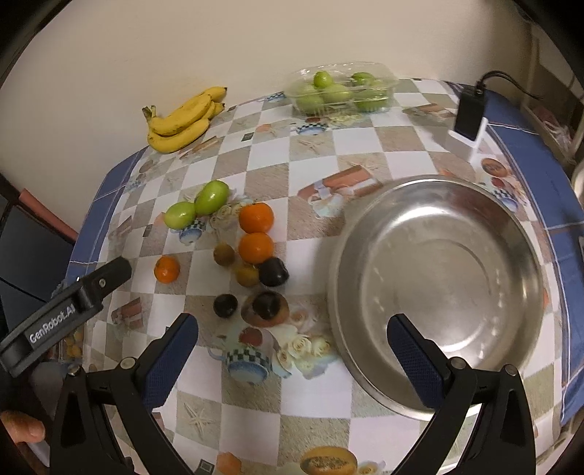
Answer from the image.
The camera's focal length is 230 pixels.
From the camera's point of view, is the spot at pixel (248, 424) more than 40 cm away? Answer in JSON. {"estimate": false}
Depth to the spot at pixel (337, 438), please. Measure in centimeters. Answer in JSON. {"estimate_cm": 14.6}
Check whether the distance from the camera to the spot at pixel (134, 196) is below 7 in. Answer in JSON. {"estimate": false}
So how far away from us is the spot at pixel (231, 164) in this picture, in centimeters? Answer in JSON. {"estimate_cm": 32.8}
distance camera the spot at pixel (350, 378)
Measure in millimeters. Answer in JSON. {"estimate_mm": 171}
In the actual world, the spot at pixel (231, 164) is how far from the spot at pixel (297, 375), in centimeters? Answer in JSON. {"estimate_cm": 30.7}
